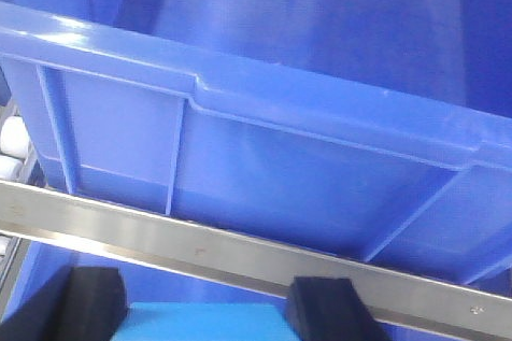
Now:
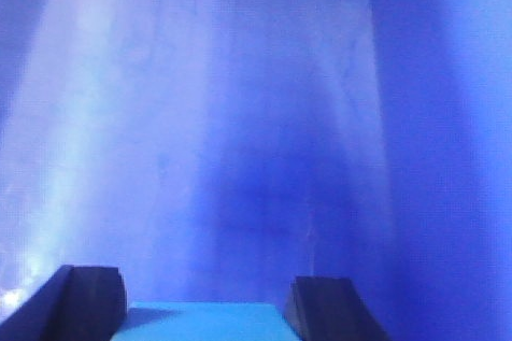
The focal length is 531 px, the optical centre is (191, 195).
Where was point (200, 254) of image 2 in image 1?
[317, 63]
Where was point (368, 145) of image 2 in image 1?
[448, 10]
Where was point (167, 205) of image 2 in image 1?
[292, 31]
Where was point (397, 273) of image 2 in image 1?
[465, 92]
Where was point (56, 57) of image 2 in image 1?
out of view
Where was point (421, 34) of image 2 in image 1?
out of view
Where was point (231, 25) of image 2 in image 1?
out of view
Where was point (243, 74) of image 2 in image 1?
out of view
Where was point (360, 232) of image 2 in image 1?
[439, 64]
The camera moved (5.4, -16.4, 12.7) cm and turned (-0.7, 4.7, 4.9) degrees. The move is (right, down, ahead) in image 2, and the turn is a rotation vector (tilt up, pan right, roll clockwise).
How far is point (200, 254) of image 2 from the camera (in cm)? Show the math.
Match in image 1: (317, 63)
Lens distortion: small
With the camera's turn undone = (317, 63) rotated by (0.7, -4.7, -4.9) degrees = (260, 50)
Disparity in y = 50 - 254 = -204 px
Pixels from centre = 50 - 195 = -145 px
Depth = (focal length * move down - pixels from centre * move ahead) / disparity = (531 * (-16.4) - (-145) * 12.7) / (-204) = (-8708.4 - (-1841.5)) / (-204) = -6866.9 / (-204) = 33.7 cm
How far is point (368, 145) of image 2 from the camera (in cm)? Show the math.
Match in image 1: (448, 10)
Lens distortion: small
With the camera's turn undone = (448, 10) rotated by (0.7, -4.7, -4.9) degrees = (381, -10)
Disparity in y = -10 - 145 = -155 px
Pixels from centre = -10 - 195 = -205 px
Depth = (focal length * move down - pixels from centre * move ahead) / disparity = (531 * (-16.4) - (-205) * 12.7) / (-155) = (-8708.4 - (-2603.5)) / (-155) = -6104.9 / (-155) = 39.4 cm
